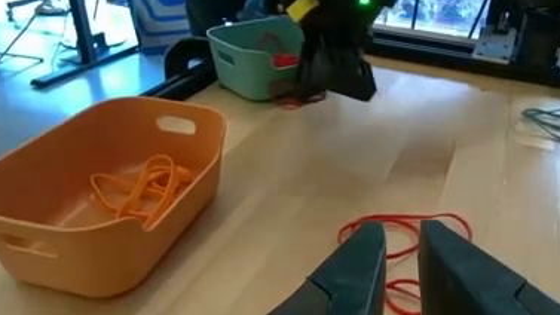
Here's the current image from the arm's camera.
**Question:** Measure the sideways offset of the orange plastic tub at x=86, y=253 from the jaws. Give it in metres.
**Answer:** left by 0.146

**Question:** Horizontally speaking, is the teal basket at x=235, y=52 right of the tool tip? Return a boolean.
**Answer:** false

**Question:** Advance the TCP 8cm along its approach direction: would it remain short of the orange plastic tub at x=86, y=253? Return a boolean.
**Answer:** true

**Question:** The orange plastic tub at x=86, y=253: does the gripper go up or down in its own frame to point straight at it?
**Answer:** down

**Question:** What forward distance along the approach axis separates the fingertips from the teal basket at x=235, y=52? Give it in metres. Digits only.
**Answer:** 0.406

